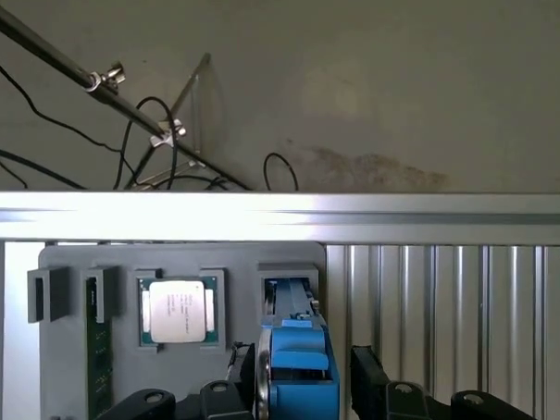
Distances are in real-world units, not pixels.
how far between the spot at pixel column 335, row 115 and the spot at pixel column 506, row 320 My estimate is 939 mm.
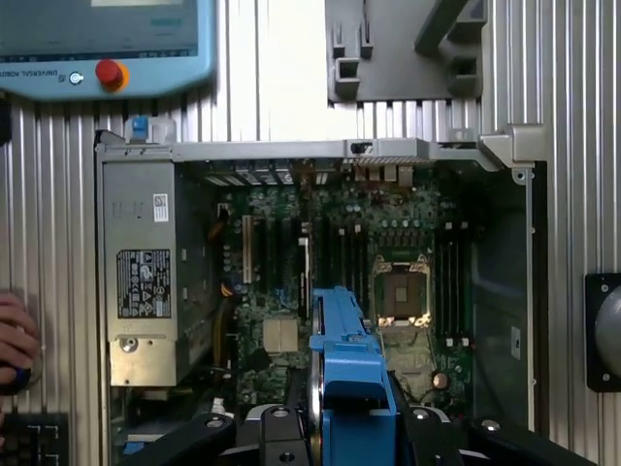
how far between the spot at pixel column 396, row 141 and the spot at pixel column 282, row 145 My estimate is 103 mm.
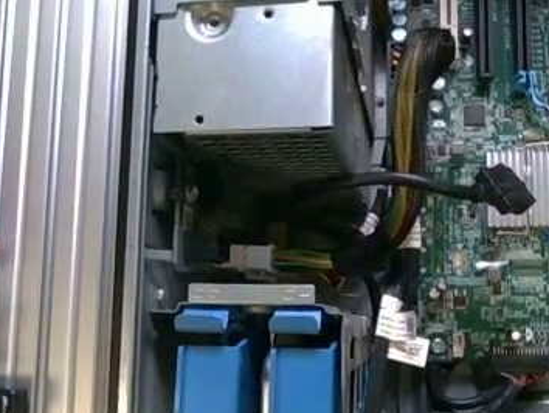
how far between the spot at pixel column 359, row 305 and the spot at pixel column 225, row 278 My estimate is 93 mm.
